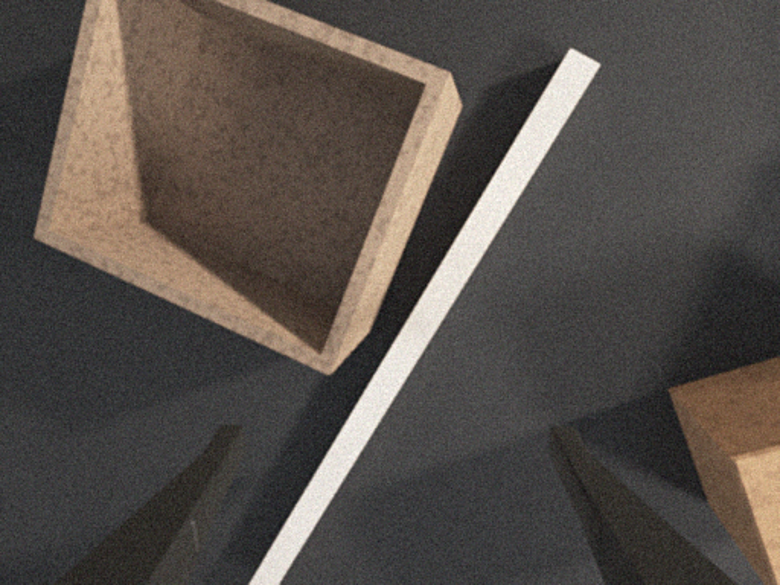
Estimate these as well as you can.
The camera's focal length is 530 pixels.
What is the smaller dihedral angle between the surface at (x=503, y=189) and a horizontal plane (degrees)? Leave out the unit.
0
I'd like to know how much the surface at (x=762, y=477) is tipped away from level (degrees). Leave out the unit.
0
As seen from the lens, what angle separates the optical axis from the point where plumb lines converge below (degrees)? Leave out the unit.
15
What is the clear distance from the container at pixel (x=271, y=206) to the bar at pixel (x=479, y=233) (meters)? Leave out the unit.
0.010
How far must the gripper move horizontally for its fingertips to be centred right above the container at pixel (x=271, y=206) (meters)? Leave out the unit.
0.089
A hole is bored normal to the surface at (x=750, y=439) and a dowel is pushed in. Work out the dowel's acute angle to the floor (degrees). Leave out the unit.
0
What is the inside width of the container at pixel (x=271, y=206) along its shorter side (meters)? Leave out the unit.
0.077
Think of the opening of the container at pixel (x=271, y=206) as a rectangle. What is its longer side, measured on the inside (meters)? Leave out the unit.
0.091
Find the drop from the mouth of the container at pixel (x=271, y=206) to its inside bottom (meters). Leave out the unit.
0.047
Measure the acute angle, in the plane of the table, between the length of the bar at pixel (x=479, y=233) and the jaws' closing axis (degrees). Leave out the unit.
60
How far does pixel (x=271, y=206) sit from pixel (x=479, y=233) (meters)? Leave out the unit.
0.076
